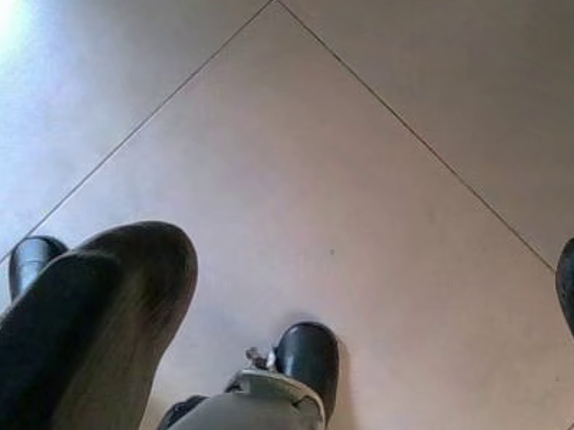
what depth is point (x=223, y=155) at roughly 0.654 metres
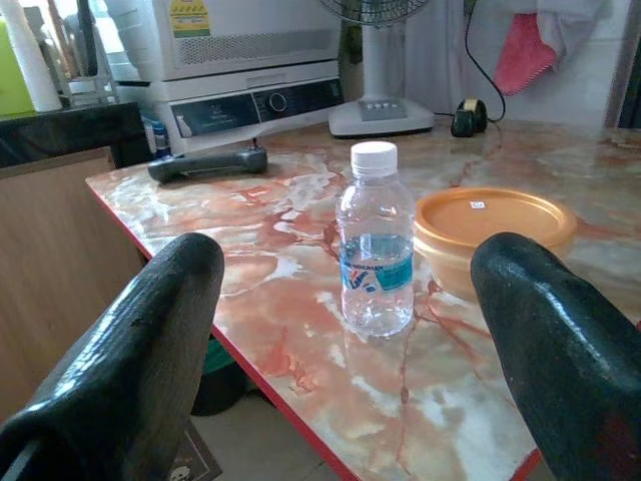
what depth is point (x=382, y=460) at roughly 0.207 metres
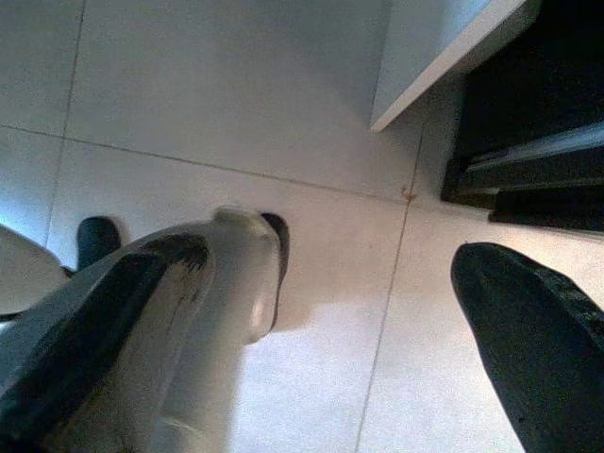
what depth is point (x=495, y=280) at roughly 0.082 metres
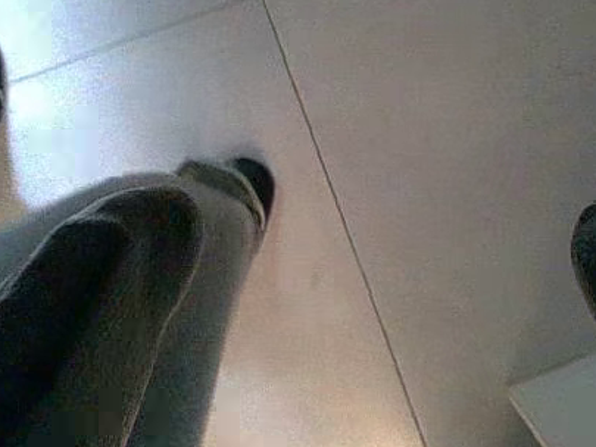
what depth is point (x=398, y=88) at roughly 0.589 metres
